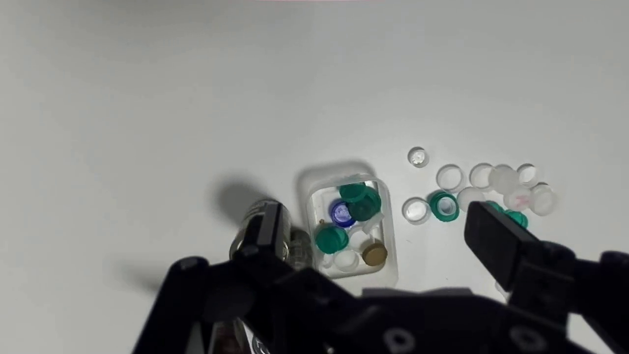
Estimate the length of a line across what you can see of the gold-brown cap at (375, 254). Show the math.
Physical size ≈ 3.8 cm
Edge pixels: (364, 260), (386, 249)
Apparent size = √((386 − 364)² + (260 − 249)²) = 25 px
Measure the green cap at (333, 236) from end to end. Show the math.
Physical size ≈ 4.8 cm
Edge pixels: (317, 245), (345, 231)
Apparent size = √((345 − 317)² + (245 − 231)²) = 31 px
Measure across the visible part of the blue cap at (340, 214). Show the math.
Physical size ≈ 4.3 cm
Edge pixels: (334, 202), (347, 227)
Apparent size = √((347 − 334)² + (227 − 202)²) = 28 px
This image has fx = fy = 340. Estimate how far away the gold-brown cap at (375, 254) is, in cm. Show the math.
Distance from the camera = focal length × physical size / apparent size = 340 × 3.8 / 25 = 51.7 cm
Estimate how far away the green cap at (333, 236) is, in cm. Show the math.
Distance from the camera = focal length × physical size / apparent size = 340 × 4.8 / 31 = 52.6 cm
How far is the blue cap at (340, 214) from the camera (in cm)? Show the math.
Distance from the camera = focal length × physical size / apparent size = 340 × 4.3 / 28 = 52.2 cm
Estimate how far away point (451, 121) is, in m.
0.483
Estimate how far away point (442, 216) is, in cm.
51.0
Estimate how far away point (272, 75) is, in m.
0.460
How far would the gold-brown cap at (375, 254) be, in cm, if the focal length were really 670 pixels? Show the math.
Distance from the camera = focal length × physical size / apparent size = 670 × 3.8 / 25 = 101.8 cm
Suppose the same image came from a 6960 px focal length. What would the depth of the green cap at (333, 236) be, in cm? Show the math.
Distance from the camera = focal length × physical size / apparent size = 6960 × 4.8 / 31 = 1077.7 cm
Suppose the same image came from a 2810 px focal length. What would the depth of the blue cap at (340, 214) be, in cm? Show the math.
Distance from the camera = focal length × physical size / apparent size = 2810 × 4.3 / 28 = 431.5 cm
